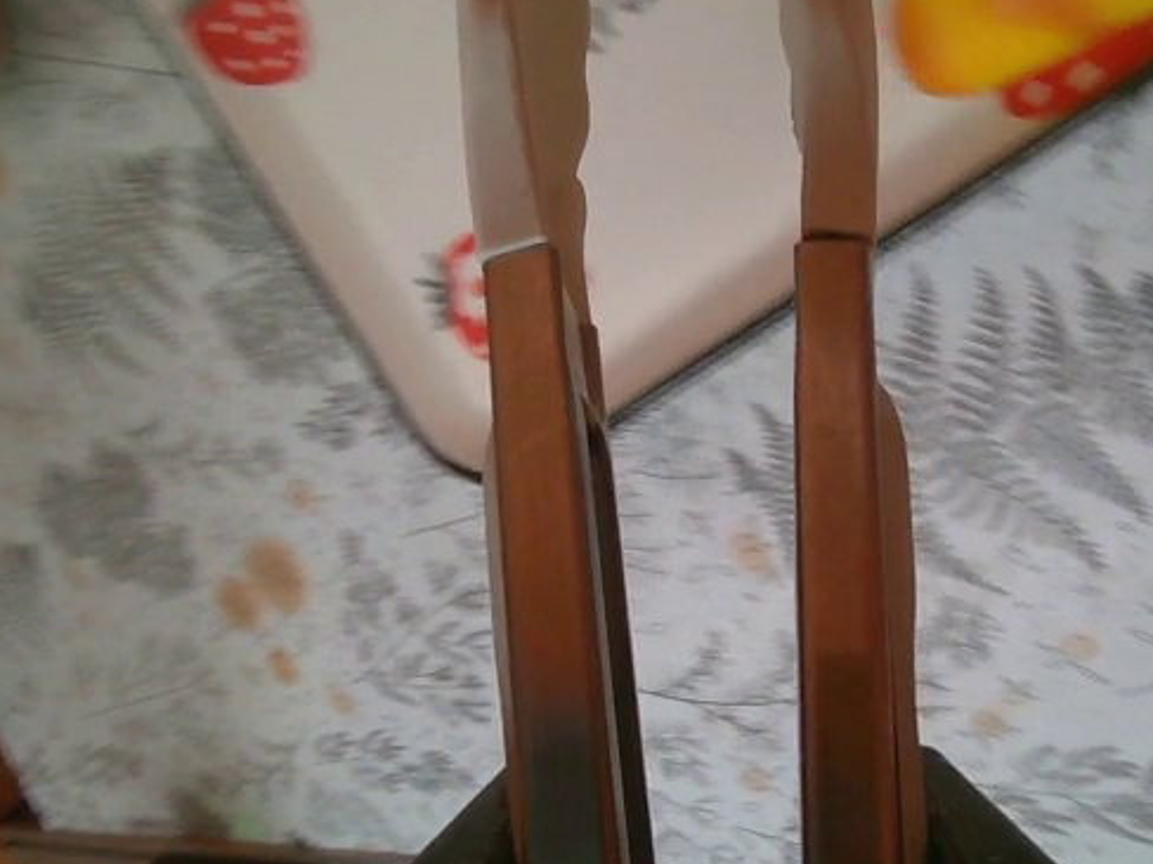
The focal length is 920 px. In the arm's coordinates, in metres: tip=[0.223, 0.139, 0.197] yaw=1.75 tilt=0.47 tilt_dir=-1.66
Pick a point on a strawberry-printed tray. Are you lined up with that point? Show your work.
Strawberry-printed tray: pixel (308, 20)
Spot straight below the gripper: (722, 795)
Error right in the image ≈ -0.240 m
Error up in the image ≈ 0.111 m
Image right, in the arm's axes = (cos(yaw), sin(yaw)) = (cos(1.75), sin(1.75)) = (-0.178, 0.984)
Image up, in the arm's axes = (-sin(yaw), cos(yaw)) = (-0.984, -0.178)
Move = error right * image right + error up * image up = -0.240 * (-0.178, 0.984) + 0.111 * (-0.984, -0.178) = (-0.067, -0.256) m
Target = tip + move = (0.223, 0.139) + (-0.067, -0.256) = (0.156, -0.117) m
Distance to move = sqrt((-0.067)^2 + (-0.256)^2) = 0.265 m
Lined up (within 0.02 m)? 0.265 >= 0.02, so no
